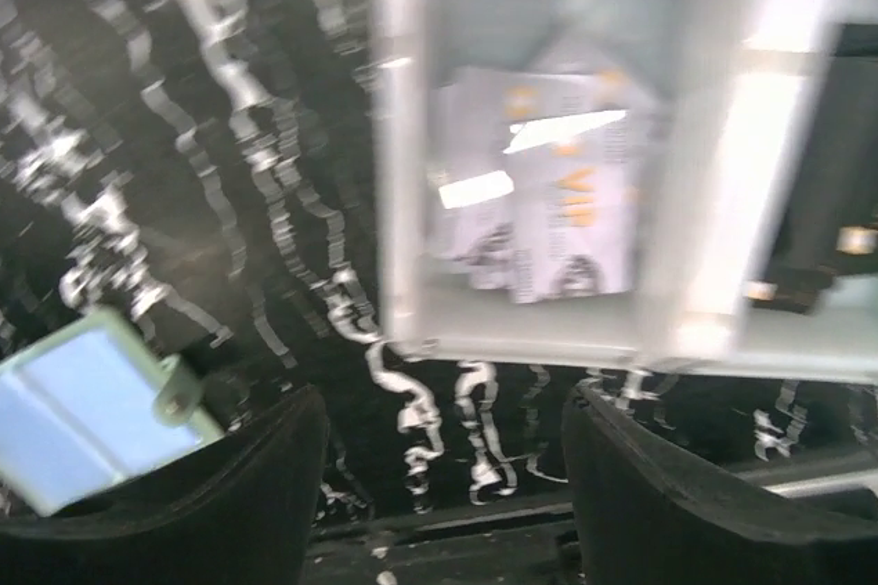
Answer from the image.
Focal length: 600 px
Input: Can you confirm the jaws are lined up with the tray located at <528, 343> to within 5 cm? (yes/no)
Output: No
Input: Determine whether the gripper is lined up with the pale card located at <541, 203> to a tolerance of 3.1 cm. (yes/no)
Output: No
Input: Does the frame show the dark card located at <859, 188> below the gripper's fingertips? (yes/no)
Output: No.
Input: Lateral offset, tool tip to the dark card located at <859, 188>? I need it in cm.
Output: Best guess: 17.3 cm to the right.
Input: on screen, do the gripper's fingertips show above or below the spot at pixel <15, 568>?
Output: In the frame, the gripper's fingertips are above the spot at pixel <15, 568>.
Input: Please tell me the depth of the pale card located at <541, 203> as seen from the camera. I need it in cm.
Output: Around 26.5 cm.
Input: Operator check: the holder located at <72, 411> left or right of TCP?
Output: Going by the photo, left.
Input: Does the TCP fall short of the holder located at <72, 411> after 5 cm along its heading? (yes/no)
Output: Yes
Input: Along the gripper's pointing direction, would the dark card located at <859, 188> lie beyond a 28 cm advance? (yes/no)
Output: No
